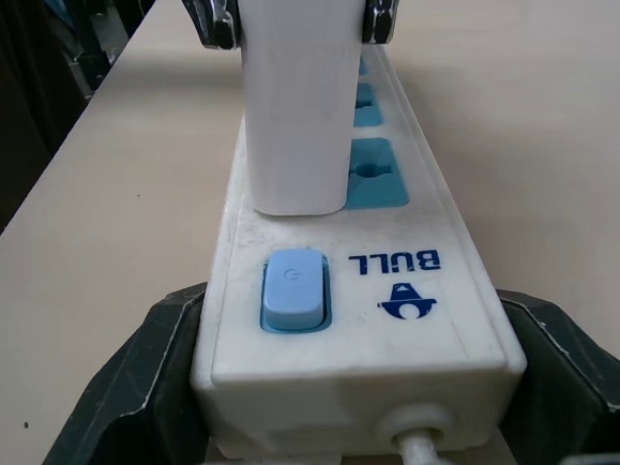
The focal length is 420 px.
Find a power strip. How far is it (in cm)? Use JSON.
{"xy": [417, 350], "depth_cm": 6.8}
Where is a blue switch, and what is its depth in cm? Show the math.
Location: (296, 278)
Endpoints: (263, 289), (323, 289)
Size in pixels = 323 - 263 = 60 px
Physical size ≈ 1.0 cm
Depth = focal length · physical size / size in pixels = 420 · 1.0 / 60 = 7.0 cm
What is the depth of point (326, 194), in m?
0.090
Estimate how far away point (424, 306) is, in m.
0.074
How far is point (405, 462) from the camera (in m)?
0.073
